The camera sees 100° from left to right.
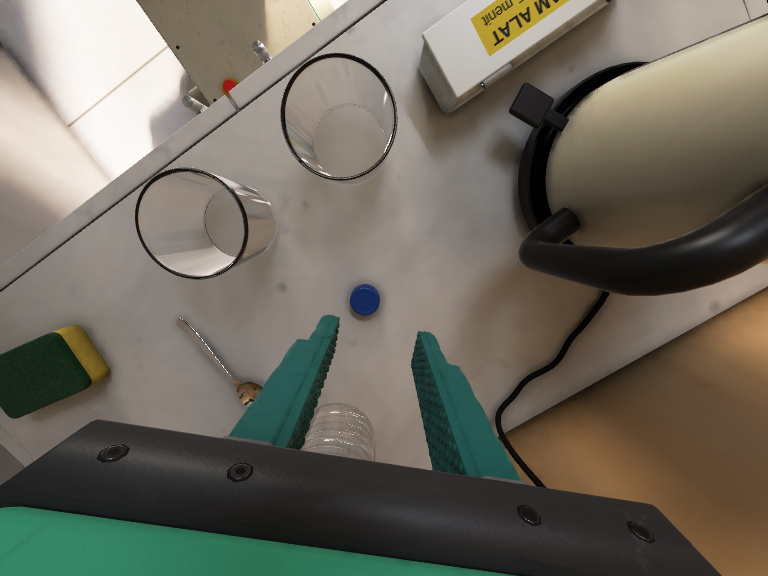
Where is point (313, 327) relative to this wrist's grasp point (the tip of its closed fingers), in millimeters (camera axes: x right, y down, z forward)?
(-71, 9, 142)

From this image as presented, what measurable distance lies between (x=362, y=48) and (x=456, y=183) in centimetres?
14.7

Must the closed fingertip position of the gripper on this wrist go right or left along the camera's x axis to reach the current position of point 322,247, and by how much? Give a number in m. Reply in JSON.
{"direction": "left", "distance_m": 0.058}

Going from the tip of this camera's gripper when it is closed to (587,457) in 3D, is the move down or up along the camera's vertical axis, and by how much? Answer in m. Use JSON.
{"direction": "down", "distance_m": 0.125}

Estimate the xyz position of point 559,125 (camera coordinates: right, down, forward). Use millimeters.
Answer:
(147, -136, 270)

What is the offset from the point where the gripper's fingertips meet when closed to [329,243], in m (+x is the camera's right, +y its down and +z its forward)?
(-0.050, -0.079, 0.123)

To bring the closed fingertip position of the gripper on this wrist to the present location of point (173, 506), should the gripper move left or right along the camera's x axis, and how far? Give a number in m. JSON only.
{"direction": "left", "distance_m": 0.030}

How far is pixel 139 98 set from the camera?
40.68 inches

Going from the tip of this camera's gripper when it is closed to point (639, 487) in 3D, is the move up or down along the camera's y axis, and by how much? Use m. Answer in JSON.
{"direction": "down", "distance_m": 0.126}

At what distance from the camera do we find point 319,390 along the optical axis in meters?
0.15

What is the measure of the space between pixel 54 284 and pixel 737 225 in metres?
0.52

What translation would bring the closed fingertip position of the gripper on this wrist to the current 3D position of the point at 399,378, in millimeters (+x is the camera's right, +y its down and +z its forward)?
(22, 68, 157)

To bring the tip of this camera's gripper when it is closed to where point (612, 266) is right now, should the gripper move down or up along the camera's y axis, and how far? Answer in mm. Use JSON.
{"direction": "up", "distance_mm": 44}

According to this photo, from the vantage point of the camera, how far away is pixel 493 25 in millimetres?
245

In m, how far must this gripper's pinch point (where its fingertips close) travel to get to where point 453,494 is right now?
0.14

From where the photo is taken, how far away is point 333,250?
33.0 cm

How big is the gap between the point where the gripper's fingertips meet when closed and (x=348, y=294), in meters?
0.14

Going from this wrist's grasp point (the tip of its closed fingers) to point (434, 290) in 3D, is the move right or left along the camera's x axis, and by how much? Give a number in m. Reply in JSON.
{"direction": "right", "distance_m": 0.058}

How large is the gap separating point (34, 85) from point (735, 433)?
5.725 feet

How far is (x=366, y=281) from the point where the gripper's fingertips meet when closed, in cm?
13.9
